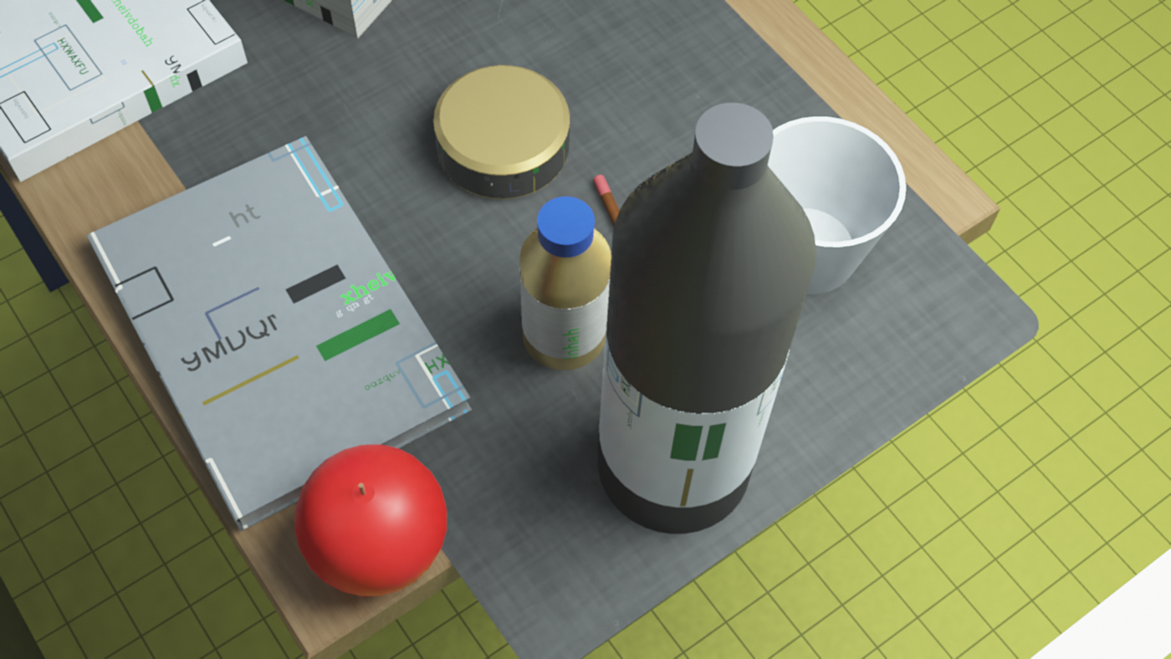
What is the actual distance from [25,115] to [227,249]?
0.165 m

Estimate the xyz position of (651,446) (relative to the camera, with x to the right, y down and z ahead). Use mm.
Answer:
(32, 58, 709)

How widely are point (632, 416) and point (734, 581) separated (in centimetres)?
87.3

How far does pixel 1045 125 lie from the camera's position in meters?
1.829

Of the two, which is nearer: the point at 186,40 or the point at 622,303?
the point at 622,303

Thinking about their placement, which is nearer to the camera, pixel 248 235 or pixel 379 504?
pixel 379 504

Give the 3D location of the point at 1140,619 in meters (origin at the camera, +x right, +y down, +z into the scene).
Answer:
(0.148, 0.077, 0.384)

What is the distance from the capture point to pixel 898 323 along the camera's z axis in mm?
869

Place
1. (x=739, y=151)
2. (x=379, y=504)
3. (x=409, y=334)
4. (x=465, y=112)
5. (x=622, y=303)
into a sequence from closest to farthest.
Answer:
1. (x=739, y=151)
2. (x=622, y=303)
3. (x=379, y=504)
4. (x=409, y=334)
5. (x=465, y=112)

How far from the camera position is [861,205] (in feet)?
2.868

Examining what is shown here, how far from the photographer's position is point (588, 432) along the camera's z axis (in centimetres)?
83.0

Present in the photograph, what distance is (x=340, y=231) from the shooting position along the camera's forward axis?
87.3cm

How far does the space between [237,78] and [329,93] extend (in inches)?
2.49

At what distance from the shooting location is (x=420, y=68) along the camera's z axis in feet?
3.136

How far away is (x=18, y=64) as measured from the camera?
920 millimetres

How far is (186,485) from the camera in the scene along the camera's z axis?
1567mm

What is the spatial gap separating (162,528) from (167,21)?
2.474 ft
